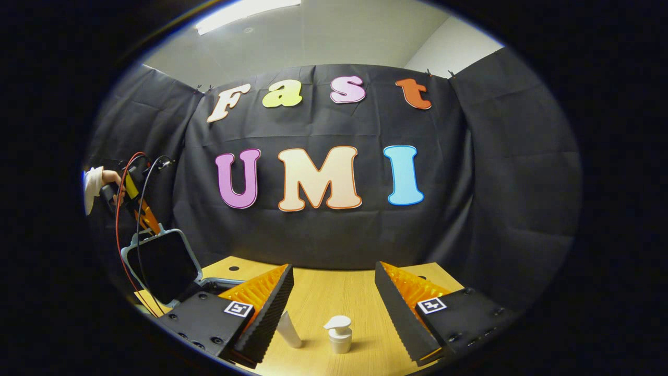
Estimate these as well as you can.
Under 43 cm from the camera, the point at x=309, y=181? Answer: No
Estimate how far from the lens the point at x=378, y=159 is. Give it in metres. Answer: 0.730 m.
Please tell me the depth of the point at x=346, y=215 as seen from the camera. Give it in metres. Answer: It's about 0.711 m away.
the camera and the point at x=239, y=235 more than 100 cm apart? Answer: No
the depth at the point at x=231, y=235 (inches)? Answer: Estimated at 28.5 in.
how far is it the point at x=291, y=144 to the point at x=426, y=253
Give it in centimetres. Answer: Looks like 90.1 cm.
